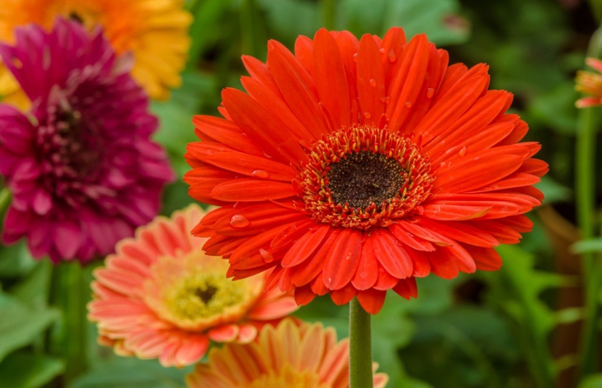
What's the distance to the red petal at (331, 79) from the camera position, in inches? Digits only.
14.2
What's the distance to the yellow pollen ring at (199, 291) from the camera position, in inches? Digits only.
16.9
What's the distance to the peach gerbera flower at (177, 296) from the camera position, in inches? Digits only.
16.7
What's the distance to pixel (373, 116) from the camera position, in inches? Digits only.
14.6
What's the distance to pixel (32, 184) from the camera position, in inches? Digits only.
18.2
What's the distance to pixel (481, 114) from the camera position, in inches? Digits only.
13.7
